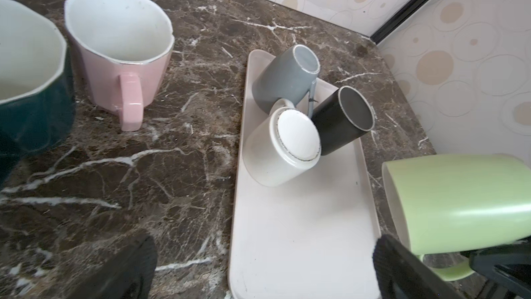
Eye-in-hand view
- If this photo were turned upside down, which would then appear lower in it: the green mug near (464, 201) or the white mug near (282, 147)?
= the white mug
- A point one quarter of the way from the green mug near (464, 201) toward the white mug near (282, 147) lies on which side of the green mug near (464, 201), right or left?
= left
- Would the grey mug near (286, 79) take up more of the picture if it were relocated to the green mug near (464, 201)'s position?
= yes
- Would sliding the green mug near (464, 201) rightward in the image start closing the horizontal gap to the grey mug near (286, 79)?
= no
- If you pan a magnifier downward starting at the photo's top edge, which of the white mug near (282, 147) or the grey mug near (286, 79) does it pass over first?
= the grey mug
